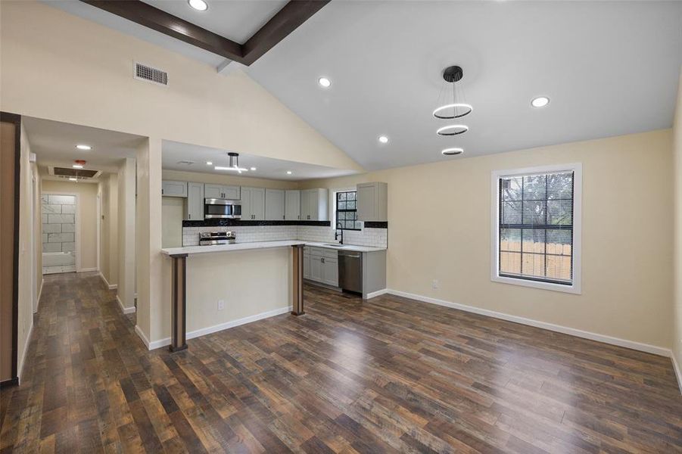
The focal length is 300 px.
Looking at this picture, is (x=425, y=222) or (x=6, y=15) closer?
(x=6, y=15)

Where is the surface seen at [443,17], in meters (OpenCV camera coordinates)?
(0.88, -1.82, 2.64)

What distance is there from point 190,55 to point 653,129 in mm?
5301

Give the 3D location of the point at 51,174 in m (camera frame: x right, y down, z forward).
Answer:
(-6.30, -1.15, 6.64)

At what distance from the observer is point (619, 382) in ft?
9.13

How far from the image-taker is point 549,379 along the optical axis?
9.29 feet

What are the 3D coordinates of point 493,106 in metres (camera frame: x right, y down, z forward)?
(1.77, -1.40, 3.53)

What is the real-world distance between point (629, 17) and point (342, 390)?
146 inches

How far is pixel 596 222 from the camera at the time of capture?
3707mm

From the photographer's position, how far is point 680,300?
2744mm

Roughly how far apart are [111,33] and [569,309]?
611 centimetres

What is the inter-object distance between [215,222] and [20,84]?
425 centimetres

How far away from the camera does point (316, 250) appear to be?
259 inches

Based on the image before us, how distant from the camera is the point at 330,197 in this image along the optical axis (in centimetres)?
720

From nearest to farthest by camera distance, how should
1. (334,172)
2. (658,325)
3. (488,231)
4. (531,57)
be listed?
(531,57) → (658,325) → (488,231) → (334,172)

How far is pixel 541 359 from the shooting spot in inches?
127

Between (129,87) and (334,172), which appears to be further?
(334,172)

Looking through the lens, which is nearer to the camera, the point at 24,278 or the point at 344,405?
the point at 344,405

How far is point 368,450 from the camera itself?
1.95m

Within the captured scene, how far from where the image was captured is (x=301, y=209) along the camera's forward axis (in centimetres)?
752

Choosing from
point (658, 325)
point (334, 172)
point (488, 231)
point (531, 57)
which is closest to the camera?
point (531, 57)

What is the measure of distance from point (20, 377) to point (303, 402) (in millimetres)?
2608

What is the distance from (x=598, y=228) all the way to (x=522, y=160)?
49.2 inches
